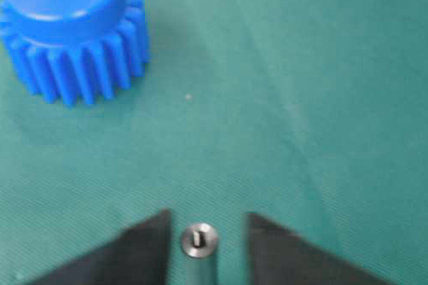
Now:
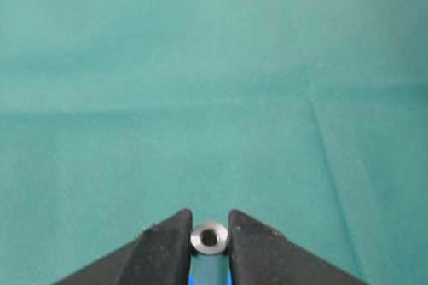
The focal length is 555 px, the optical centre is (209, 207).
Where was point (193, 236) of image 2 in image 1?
moved
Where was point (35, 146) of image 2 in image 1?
out of view
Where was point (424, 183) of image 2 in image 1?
out of view
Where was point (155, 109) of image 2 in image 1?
out of view
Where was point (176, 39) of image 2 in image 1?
out of view
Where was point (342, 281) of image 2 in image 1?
on the gripper
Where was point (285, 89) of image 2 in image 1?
out of view
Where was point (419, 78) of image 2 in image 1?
out of view
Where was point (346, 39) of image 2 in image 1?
out of view
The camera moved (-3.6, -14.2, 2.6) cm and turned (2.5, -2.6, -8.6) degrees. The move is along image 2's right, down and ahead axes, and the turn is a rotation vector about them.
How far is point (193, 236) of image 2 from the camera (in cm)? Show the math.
Same point in image 1: it moved, so can't triangulate
Estimated depth ≈ 14.3 cm
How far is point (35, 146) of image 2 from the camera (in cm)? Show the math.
Same point in image 1: out of view, so can't triangulate
Estimated depth ≈ 31.9 cm
